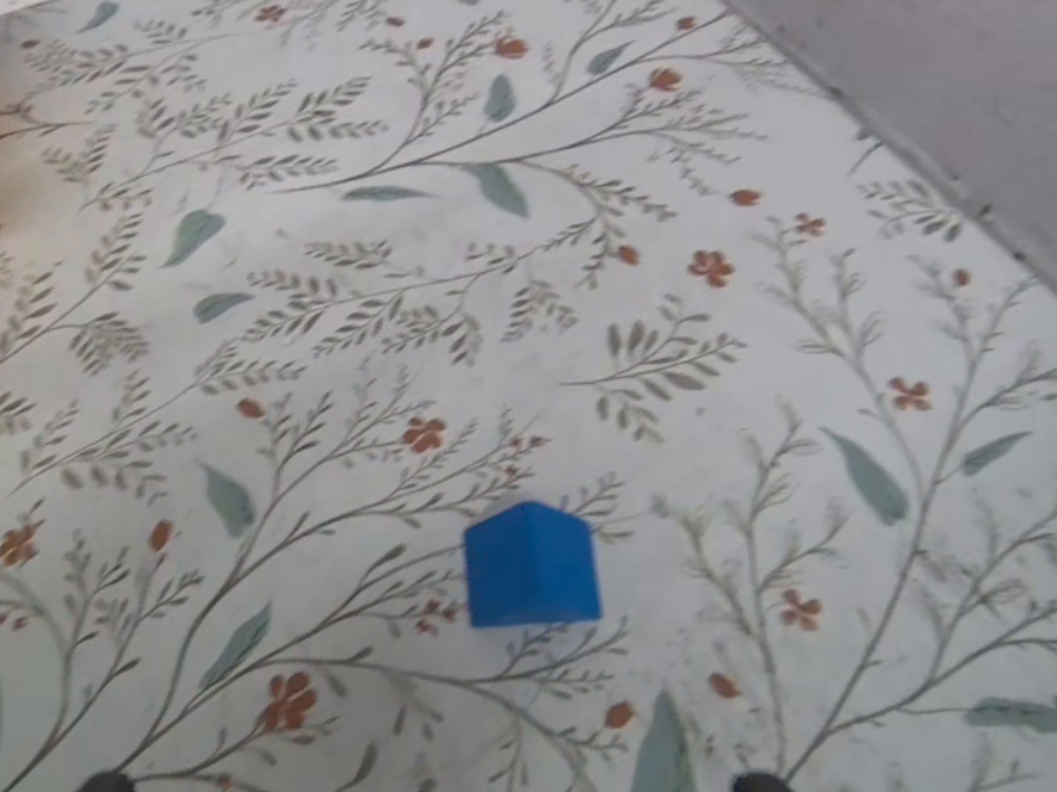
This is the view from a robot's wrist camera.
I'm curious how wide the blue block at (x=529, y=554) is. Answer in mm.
about 40 mm

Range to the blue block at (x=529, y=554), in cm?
about 23.3 cm

